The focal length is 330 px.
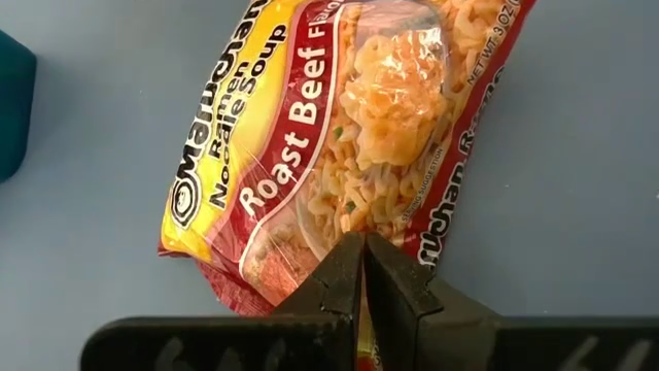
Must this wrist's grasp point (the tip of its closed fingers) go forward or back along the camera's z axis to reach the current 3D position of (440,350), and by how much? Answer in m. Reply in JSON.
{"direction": "back", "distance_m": 0.060}

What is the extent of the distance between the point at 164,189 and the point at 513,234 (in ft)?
0.508

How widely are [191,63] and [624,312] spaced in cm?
20.9

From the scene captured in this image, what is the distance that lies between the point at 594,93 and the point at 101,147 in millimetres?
234

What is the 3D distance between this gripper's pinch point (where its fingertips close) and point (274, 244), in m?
0.029

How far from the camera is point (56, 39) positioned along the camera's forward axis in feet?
0.774

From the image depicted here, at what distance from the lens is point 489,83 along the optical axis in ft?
0.332

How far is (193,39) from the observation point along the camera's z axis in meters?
0.184

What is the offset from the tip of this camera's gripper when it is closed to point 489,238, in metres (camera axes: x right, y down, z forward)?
(0.042, -0.003, 0.001)

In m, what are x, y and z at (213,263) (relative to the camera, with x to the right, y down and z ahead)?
(-0.041, 0.026, 0.115)

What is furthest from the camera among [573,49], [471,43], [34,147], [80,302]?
[34,147]

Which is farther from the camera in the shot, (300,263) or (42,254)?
(42,254)

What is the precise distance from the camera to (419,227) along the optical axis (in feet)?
0.338

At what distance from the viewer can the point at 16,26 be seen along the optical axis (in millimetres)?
260

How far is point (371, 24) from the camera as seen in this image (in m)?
0.099

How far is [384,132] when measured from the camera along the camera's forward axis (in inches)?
3.68

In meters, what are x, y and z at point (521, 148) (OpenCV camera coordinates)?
(0.064, -0.014, 0.113)

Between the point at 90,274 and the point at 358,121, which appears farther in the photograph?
the point at 90,274

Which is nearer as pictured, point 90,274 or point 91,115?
point 90,274

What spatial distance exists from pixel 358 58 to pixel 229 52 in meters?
0.054

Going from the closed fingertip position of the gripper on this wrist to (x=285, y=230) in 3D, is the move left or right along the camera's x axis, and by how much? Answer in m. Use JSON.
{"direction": "left", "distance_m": 0.024}

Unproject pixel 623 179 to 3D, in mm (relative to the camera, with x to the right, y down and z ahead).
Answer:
(89, -3, 101)

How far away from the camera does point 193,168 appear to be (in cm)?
11.9

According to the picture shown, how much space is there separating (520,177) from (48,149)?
0.261 meters

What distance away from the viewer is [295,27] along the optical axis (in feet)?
0.362

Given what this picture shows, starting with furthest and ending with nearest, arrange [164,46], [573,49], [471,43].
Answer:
[164,46] > [573,49] > [471,43]

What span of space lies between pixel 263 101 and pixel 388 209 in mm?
53
